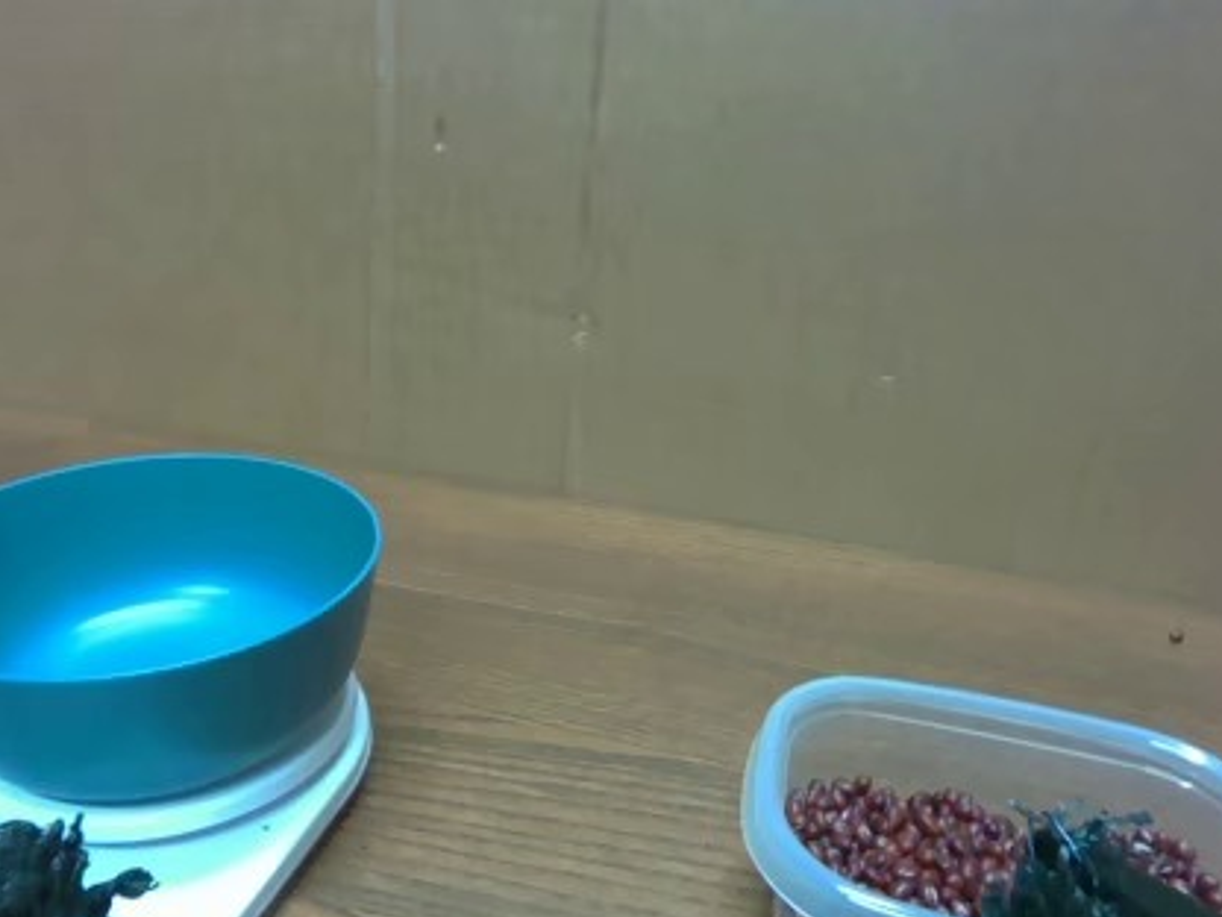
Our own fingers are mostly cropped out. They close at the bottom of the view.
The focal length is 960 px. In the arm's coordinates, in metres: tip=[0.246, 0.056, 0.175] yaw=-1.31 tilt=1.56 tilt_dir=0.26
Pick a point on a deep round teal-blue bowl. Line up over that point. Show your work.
Deep round teal-blue bowl: at (118, 615)
Going straight down, the gripper lands: below the image
Gap right in the image ≈ -0.176 m
Gap up in the image ≈ 0.274 m
Image right, in the arm's axes = (cos(yaw), sin(yaw)) = (cos(-1.31), sin(-1.31)) = (0.258, -0.966)
Image up, in the arm's axes = (-sin(yaw), cos(yaw)) = (0.966, 0.258)
Move = gap right * image right + gap up * image up = -0.176 * (0.258, -0.966) + 0.274 * (0.966, 0.258) = (0.219, 0.241) m
Target = tip + move = (0.246, 0.056) + (0.219, 0.241) = (0.465, 0.297) m
Length of the move = sqrt(0.219^2 + 0.241^2) = 0.326 m
Lined up to begin with (within 0.02 m)? 0.326 >= 0.02, so no
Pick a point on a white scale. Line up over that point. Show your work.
White scale: at (221, 842)
Going straight down, the gripper lands: below the image
Gap right in the image ≈ -0.101 m
Gap up in the image ≈ 0.170 m
Image right, in the arm's axes = (cos(yaw), sin(yaw)) = (cos(-1.31), sin(-1.31)) = (0.258, -0.966)
Image up, in the arm's axes = (-sin(yaw), cos(yaw)) = (0.966, 0.258)
Move = gap right * image right + gap up * image up = -0.101 * (0.258, -0.966) + 0.170 * (0.966, 0.258) = (0.138, 0.141) m
Target = tip + move = (0.246, 0.056) + (0.138, 0.141) = (0.384, 0.197) m
Length of the move = sqrt(0.138^2 + 0.141^2) = 0.197 m
Lined up to begin with (within 0.02 m)? 0.197 >= 0.02, so no
